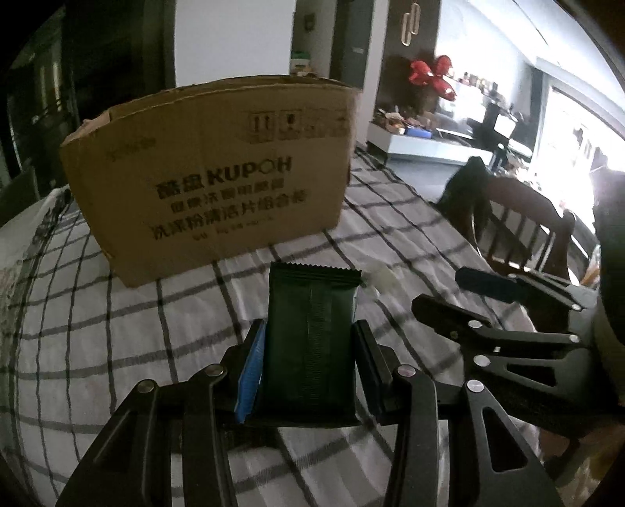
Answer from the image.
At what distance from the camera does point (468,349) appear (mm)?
The z-distance from the camera to point (468,349) is 94 millimetres.
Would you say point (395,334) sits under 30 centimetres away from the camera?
yes
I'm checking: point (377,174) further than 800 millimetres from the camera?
no
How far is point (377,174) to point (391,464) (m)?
The straight-line distance between point (377,174) and point (391,464) is 0.383 metres.
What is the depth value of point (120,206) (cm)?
Looking through the camera, point (120,206) is about 12.8 centimetres away.
